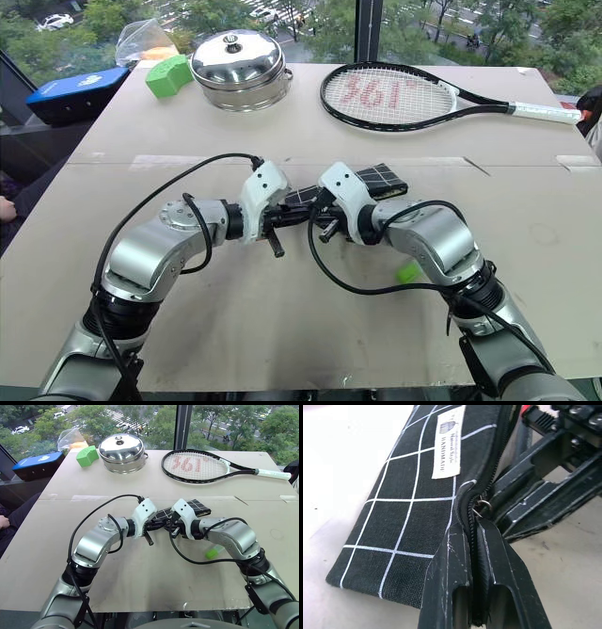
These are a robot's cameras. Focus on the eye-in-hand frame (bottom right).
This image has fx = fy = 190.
For the log: distance between the grid pouch @ <410, 512> and point <556, 433> in mm?
about 102 mm
From the camera's point of view, is the grid pouch @ <410, 512> more than 200 mm away? True or false?
false
How far away from the viewer does point <598, 471> sit in mm?
about 84 mm
Camera-wise, point <488, 567> or point <417, 413>, which is closer?
point <488, 567>
Taking point <451, 546> as the reference, how far behind it is point <356, 530> in depth in mm?
about 73 mm
How far is point <451, 546> from point <432, 576> in mm?
about 12 mm
